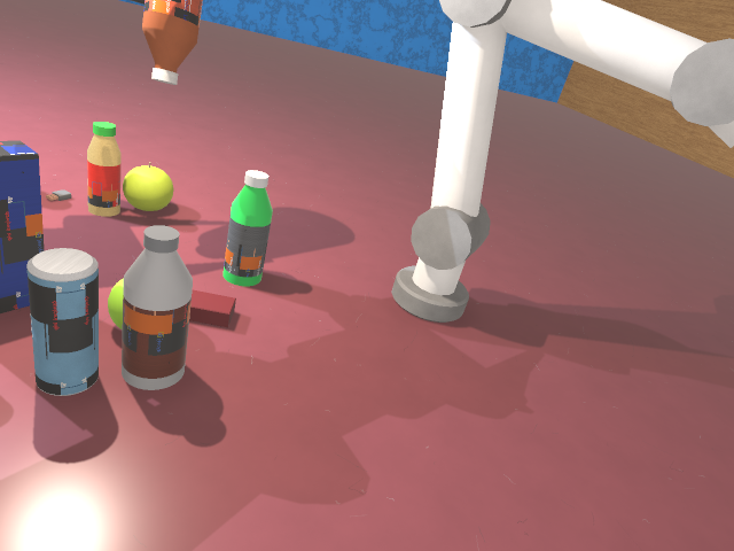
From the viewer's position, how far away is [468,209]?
2.338ft

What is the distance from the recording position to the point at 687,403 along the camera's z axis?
0.74 meters

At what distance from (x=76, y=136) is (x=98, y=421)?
81.9 cm

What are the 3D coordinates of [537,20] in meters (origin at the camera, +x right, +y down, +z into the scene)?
(0.199, -0.298, 0.603)

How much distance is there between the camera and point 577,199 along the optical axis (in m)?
1.64

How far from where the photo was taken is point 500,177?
164.3cm

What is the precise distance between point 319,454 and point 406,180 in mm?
972

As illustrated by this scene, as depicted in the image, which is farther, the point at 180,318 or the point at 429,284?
the point at 429,284

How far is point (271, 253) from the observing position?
32.78 inches

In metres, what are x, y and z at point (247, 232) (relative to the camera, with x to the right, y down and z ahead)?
(-0.160, -0.057, 0.687)

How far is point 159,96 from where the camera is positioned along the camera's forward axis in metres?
1.50

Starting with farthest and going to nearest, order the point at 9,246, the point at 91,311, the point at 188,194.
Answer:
the point at 188,194
the point at 9,246
the point at 91,311

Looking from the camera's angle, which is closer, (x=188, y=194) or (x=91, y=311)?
(x=91, y=311)

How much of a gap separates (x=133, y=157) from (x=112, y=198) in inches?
11.16

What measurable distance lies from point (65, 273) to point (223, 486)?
0.22m

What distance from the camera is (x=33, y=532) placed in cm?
37.5

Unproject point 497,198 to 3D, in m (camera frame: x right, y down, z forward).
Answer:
(0.360, -0.214, 1.427)

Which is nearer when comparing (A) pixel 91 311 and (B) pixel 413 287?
(A) pixel 91 311

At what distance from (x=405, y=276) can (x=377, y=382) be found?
0.23 metres

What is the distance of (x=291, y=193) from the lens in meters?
1.08

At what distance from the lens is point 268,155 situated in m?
1.27

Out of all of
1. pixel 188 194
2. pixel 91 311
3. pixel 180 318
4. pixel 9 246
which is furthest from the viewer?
pixel 188 194

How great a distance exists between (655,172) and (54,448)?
267.7 centimetres
